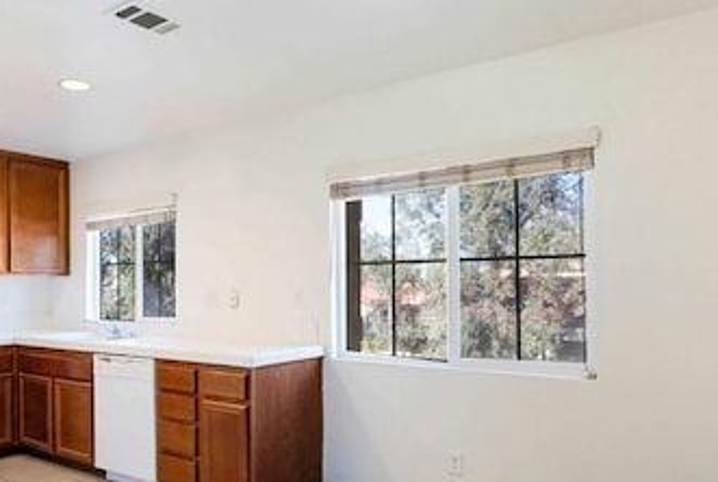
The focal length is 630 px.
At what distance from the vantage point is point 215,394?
3.33 meters

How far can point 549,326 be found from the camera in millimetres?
3061

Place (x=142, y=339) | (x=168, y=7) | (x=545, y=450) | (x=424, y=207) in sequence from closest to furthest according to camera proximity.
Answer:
(x=168, y=7)
(x=545, y=450)
(x=424, y=207)
(x=142, y=339)

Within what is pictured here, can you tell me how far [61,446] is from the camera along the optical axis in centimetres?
409

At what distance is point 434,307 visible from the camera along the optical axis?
134 inches

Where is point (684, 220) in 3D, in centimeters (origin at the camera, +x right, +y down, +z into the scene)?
(134, -8, 273)

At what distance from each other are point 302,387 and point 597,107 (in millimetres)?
2071

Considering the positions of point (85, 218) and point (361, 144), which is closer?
point (361, 144)

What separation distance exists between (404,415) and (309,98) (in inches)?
74.3

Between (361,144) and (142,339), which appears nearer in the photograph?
(361,144)

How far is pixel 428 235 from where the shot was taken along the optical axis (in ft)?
11.4

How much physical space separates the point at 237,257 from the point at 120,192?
1.41m

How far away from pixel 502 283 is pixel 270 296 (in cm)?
147

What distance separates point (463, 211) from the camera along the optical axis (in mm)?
3350

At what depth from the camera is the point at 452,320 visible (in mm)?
3309

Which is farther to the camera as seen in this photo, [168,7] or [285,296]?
[285,296]

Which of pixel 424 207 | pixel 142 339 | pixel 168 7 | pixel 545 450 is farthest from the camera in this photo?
pixel 142 339

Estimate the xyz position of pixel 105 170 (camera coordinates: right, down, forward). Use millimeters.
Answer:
(-2076, -571, 4966)

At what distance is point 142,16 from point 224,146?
5.54 ft

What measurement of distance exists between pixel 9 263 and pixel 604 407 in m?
4.33

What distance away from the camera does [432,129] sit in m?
3.37

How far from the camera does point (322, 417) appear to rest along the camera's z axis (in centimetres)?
364

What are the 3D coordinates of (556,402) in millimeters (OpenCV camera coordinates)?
(905, 754, 2958)
